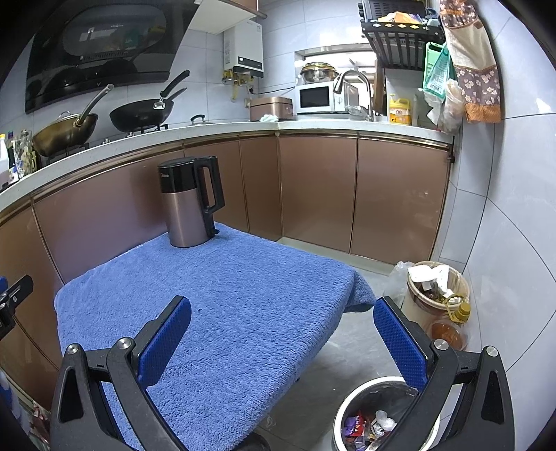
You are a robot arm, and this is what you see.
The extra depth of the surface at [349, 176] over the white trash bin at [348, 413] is 26 inches.
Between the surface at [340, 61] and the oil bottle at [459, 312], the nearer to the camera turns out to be the oil bottle at [459, 312].
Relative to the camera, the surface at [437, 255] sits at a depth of 31 inches.
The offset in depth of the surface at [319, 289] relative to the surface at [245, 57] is -31 inches.
